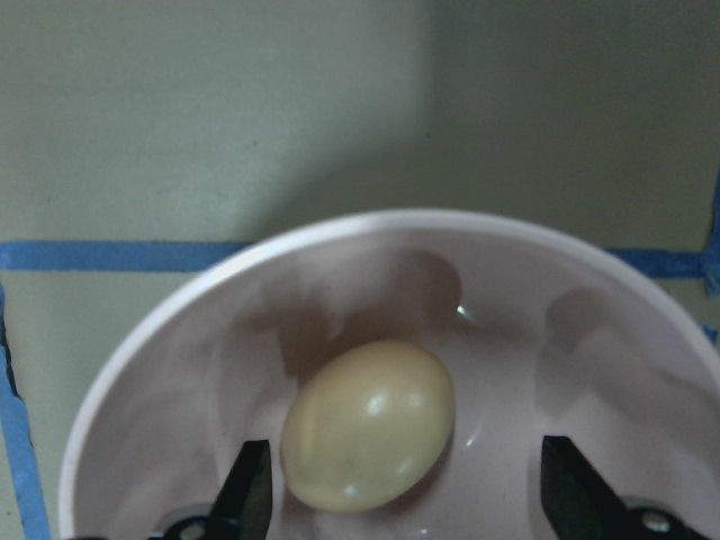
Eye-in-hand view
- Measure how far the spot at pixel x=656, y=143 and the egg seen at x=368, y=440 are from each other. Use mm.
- About 124 millimeters.
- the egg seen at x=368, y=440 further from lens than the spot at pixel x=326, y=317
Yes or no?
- No.
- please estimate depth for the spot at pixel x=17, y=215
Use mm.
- About 161 millimeters.
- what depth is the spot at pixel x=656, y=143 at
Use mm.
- About 159 millimeters.
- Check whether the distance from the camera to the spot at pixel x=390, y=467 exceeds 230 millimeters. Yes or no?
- No.
